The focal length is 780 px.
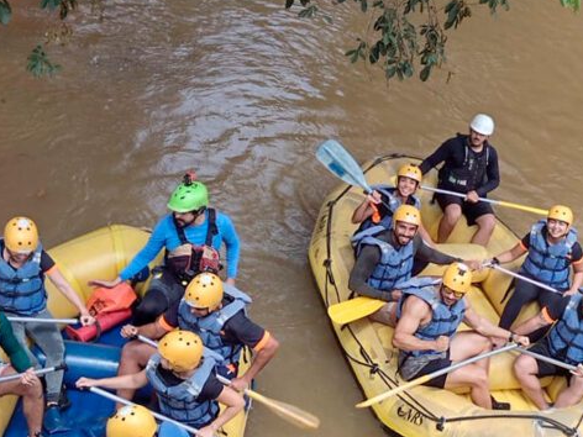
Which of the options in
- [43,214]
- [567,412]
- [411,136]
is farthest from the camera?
[411,136]

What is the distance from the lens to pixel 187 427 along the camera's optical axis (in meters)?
3.84

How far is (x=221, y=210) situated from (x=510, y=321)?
8.70 ft

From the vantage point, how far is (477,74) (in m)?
9.00

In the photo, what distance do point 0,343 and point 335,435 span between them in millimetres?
1970

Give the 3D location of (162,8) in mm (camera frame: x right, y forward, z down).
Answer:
(-1527, 9630, -2511)

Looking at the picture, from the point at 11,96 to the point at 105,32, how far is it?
1.63 metres

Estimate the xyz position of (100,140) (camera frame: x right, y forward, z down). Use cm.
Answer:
(-171, 729, -70)

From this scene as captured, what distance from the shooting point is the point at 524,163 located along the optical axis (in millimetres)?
7583

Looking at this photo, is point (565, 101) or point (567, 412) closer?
point (567, 412)

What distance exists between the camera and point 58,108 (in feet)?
25.0

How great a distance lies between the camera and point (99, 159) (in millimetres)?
7051

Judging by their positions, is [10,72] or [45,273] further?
[10,72]

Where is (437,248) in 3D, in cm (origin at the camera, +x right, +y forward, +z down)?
(102, 543, 21)

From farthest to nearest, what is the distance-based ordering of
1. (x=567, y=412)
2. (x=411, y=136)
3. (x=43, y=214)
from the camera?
(x=411, y=136) > (x=43, y=214) > (x=567, y=412)

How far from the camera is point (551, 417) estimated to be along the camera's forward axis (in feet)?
13.9

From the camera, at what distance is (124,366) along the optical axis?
4349mm

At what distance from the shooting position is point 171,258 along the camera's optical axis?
476cm

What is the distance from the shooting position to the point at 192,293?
159 inches

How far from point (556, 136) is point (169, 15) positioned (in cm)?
469

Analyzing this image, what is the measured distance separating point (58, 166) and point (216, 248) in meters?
2.62

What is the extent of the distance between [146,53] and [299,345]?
4.55 metres

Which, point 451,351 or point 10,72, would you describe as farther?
point 10,72
